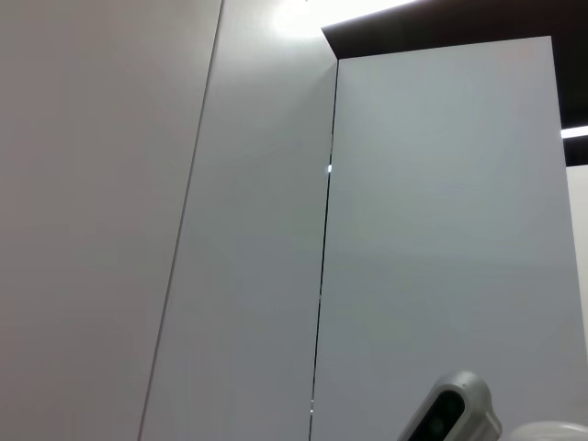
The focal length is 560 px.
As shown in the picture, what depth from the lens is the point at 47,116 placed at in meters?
0.442

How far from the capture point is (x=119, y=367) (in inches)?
19.34

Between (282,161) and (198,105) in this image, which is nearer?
(198,105)

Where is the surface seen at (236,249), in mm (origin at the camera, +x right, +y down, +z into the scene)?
(-64, 33, 698)

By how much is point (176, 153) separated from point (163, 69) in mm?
88

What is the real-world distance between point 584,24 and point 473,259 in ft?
8.486

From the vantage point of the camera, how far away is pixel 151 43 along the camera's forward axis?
0.571 meters

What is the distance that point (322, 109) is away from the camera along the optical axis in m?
1.037

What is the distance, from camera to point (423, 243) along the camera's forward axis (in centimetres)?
92.9

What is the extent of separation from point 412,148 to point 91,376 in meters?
0.717

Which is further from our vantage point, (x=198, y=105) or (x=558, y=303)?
(x=558, y=303)

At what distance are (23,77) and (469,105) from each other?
0.792 meters

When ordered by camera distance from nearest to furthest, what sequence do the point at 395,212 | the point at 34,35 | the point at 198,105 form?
the point at 34,35 < the point at 198,105 < the point at 395,212

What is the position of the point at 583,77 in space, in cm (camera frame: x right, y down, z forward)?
(173.5, -85.4, 331.2)

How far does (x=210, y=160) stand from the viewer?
660 millimetres

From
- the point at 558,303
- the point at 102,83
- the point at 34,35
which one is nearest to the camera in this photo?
the point at 34,35

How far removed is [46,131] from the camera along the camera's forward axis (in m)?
0.440

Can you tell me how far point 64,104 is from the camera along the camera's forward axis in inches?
18.08

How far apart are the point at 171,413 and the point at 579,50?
3264mm

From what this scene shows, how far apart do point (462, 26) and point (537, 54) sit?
7.152ft

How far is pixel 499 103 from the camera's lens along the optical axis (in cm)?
99.4

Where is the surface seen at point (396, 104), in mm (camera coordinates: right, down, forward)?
(204, -224, 1057)

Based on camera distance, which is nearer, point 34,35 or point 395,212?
point 34,35
